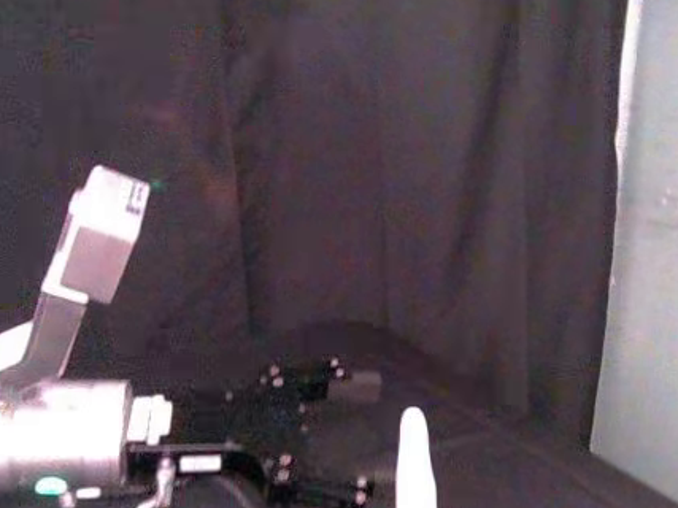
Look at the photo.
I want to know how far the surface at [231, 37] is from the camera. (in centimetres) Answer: 74.9cm
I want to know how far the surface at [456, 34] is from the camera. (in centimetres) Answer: 81.0cm
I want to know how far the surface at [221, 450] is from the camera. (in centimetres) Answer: 34.2cm
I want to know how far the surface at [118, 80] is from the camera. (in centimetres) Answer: 72.2cm
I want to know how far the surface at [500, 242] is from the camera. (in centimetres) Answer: 87.5cm
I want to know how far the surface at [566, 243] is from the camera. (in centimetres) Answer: 84.9cm
